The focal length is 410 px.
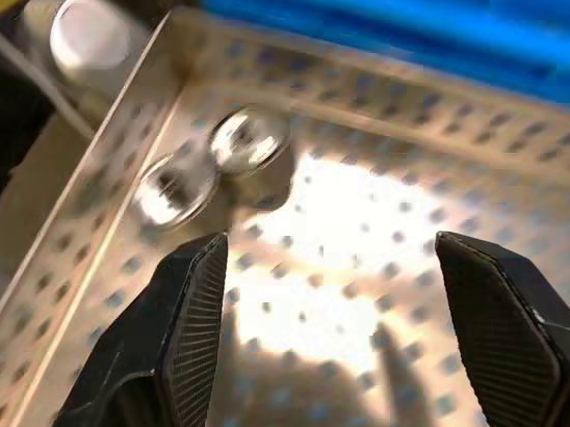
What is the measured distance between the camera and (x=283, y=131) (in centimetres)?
16.0

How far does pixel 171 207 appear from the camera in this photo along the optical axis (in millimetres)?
152

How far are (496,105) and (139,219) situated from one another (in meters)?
0.15

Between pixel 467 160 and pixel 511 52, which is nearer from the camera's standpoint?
pixel 511 52

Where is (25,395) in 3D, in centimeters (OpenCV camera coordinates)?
(-9.0, 6.3, 14.1)

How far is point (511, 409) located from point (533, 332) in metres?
0.02

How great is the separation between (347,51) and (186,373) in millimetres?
133

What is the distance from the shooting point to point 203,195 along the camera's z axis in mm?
153

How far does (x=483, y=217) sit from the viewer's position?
0.17 m

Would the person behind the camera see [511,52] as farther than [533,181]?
No

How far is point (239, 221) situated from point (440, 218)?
8.4 cm

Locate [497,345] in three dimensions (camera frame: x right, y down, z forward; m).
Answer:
(0.039, 0.024, 0.074)

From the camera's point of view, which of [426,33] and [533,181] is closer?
[426,33]

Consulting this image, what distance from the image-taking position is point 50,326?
14.7 centimetres

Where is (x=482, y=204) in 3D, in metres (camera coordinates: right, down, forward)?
(0.085, -0.004, 0.175)

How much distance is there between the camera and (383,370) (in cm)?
14.7

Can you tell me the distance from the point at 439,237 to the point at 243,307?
0.08m

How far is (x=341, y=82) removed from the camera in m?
0.17

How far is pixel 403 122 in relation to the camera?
0.18 meters

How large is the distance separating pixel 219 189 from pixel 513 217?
0.409 feet

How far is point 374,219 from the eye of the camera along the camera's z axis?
17.1cm
